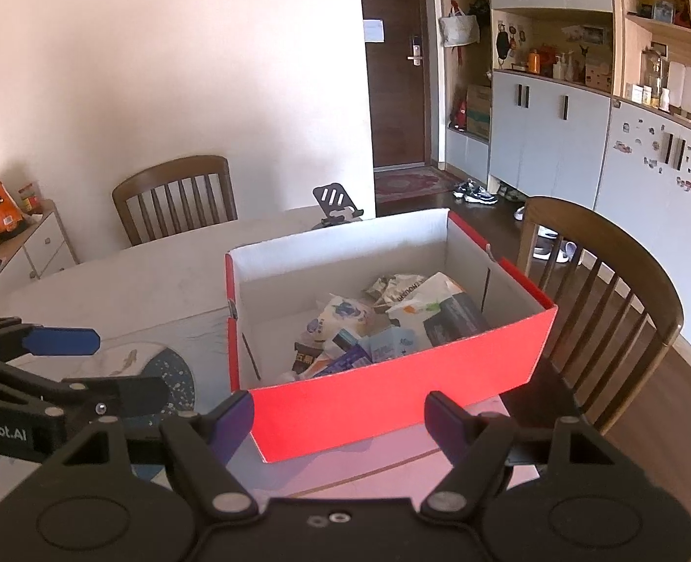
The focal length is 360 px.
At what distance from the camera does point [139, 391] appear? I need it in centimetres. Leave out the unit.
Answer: 13.6
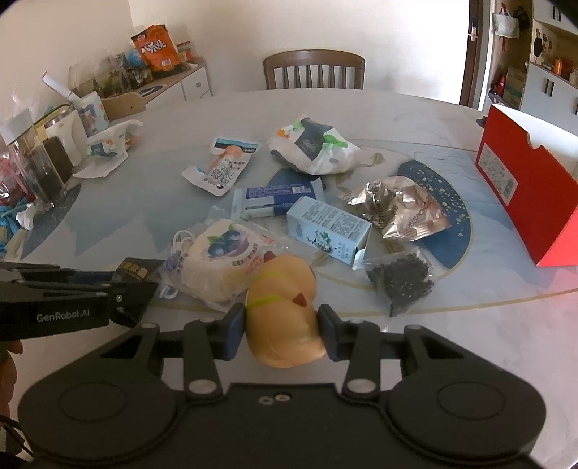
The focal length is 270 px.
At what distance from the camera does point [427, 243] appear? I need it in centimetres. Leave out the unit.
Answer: 22.7
